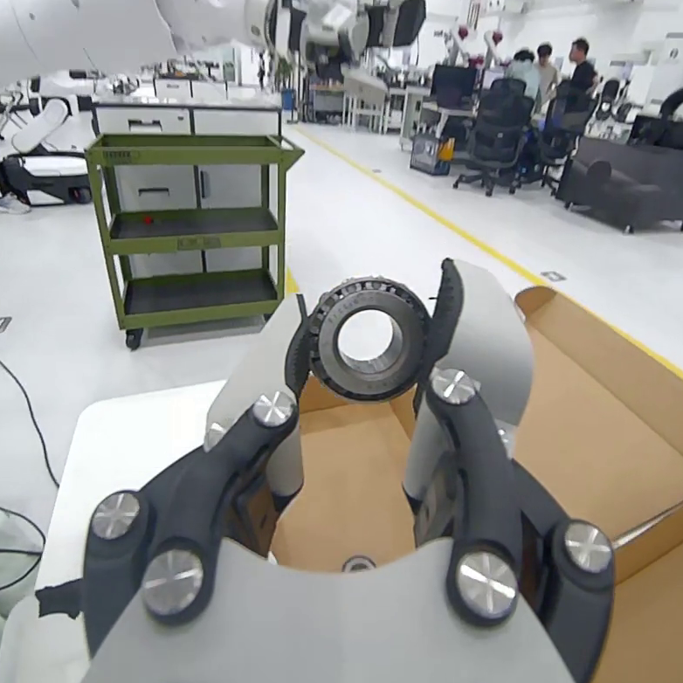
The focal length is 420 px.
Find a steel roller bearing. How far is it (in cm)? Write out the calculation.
Pixel: (387, 375)
Endpoints: (357, 400), (375, 278)
Size in the image = sqrt((375 - 357)^2 + (400 - 278)^2) = 123 px
True size: about 3.5 cm
Depth = focal length * true size / size in the image = 420 * 3.5 / 123 = 12.0 cm
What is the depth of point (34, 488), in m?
1.08
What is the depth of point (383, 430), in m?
0.56
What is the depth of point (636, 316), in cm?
201.8
